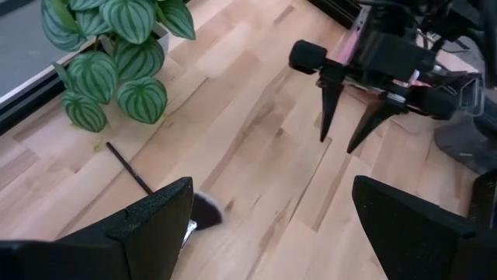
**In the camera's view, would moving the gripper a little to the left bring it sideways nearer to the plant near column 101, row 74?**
yes

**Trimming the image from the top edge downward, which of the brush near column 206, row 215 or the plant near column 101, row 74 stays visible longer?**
the brush

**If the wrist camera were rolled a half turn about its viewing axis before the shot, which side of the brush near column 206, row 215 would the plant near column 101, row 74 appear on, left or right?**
right

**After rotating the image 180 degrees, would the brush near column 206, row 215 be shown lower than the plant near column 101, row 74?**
no

